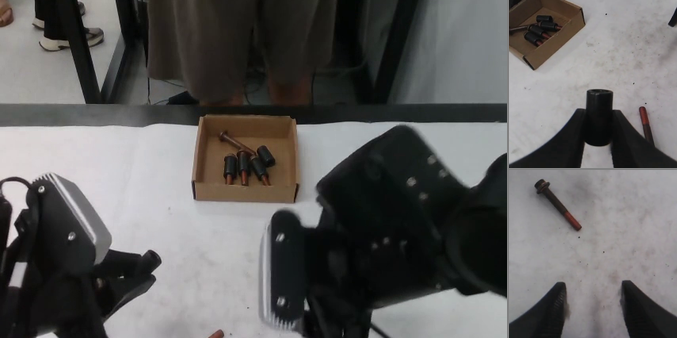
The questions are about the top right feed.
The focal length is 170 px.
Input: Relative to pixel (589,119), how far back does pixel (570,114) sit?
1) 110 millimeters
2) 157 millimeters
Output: 2)
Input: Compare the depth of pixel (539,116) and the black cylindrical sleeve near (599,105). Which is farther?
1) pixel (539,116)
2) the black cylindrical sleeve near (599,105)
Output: 1)
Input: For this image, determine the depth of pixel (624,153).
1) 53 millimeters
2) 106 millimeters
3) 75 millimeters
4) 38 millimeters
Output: 3)
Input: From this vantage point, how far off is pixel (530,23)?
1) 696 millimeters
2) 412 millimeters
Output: 2)
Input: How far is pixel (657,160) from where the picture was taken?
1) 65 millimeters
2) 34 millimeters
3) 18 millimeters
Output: 1)
